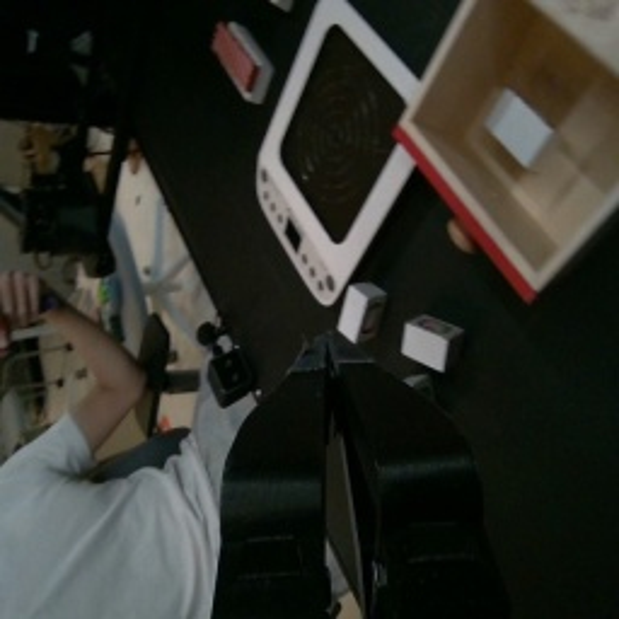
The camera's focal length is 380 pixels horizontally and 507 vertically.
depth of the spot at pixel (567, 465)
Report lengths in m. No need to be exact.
0.27m
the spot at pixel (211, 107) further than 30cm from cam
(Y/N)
Y
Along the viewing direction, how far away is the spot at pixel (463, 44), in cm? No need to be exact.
25cm
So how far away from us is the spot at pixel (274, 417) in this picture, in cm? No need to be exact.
9cm
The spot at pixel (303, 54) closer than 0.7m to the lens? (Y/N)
Y
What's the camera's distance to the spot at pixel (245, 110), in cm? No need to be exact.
50cm
